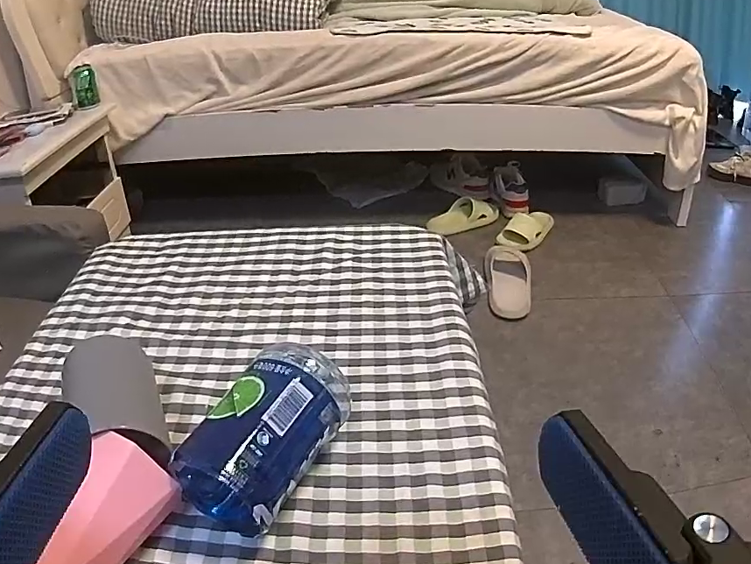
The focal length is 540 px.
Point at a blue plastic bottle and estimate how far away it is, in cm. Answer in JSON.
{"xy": [266, 440], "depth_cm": 27.9}
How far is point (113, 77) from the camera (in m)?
1.490
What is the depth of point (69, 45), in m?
1.550
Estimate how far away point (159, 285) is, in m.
0.528
